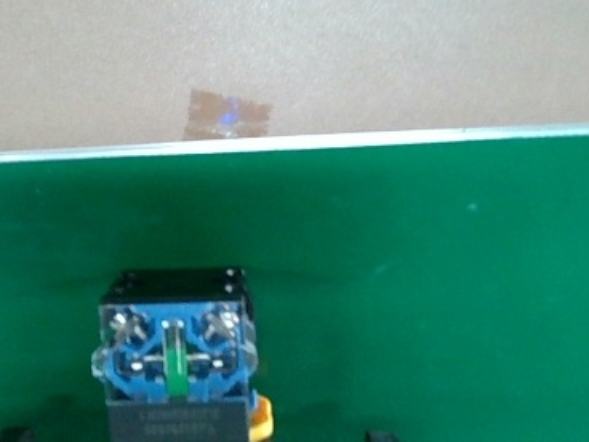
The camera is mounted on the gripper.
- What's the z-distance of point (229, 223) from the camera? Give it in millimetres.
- 158 mm
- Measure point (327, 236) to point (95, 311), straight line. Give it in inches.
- 2.5 in
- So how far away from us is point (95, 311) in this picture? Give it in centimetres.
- 15.9 cm
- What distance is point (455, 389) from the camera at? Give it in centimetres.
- 17.0 cm
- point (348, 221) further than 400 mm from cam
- nope
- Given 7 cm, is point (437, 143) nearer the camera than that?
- nope
